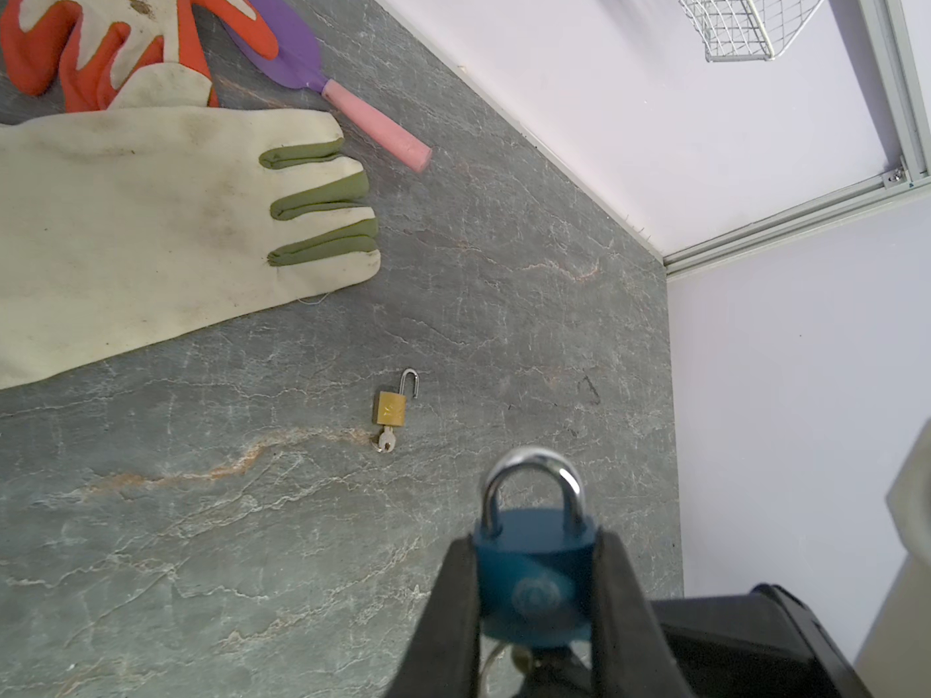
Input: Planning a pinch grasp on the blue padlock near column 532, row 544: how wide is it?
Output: 2.3 cm
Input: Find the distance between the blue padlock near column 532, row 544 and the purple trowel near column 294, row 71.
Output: 42.0 cm
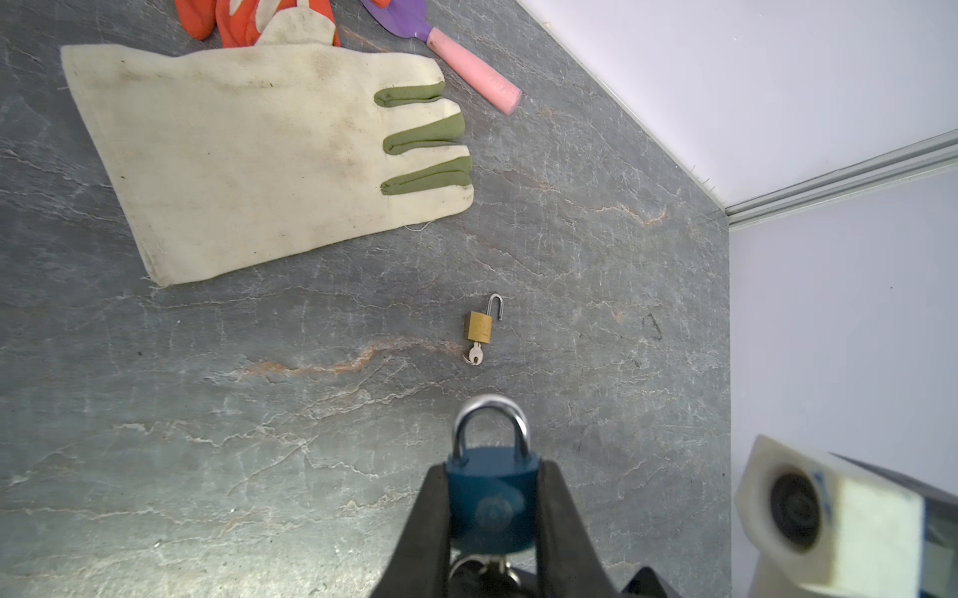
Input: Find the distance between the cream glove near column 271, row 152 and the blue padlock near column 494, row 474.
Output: 25.5 cm
